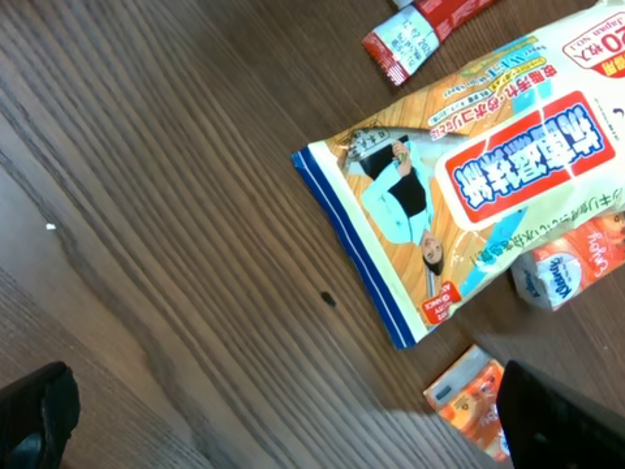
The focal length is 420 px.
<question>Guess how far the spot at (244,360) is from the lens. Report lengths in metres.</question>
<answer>~0.266 metres</answer>
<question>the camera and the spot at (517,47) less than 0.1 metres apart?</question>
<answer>No</answer>
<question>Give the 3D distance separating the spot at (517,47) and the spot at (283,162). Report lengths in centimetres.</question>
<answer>~15.1 centimetres</answer>
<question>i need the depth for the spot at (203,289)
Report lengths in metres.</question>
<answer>~0.251 metres</answer>
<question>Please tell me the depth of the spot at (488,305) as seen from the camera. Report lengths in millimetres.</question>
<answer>~303 millimetres</answer>
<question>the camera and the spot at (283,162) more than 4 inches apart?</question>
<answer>Yes</answer>
